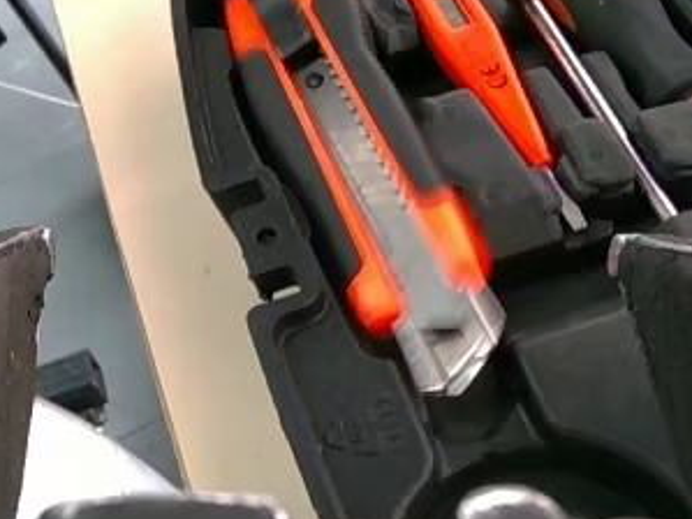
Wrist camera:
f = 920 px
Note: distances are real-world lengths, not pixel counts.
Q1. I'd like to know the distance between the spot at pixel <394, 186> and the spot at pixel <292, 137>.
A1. 31 mm.

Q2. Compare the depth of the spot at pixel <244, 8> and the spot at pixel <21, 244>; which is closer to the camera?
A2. The spot at pixel <21, 244>.

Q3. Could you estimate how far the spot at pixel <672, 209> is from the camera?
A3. 211 mm.

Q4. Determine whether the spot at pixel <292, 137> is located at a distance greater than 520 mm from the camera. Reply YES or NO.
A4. NO.

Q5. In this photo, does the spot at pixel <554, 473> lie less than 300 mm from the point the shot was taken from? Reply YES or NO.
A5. YES.

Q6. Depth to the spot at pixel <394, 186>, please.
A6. 218 mm.

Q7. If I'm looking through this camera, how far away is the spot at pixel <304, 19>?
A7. 248 mm.

